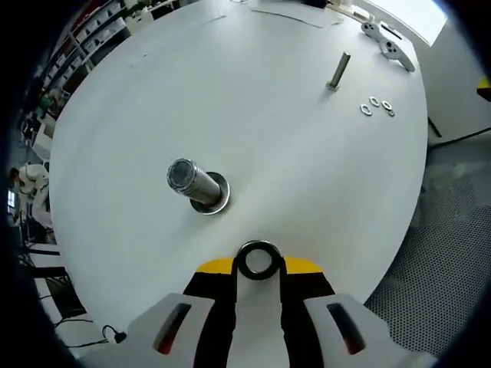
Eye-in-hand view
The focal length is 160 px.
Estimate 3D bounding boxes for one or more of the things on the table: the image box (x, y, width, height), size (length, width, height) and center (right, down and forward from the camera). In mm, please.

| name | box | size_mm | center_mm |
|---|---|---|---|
| metal bolt | [167, 159, 54, 46] | [21, 18, 67] | [-30, 4, 114] |

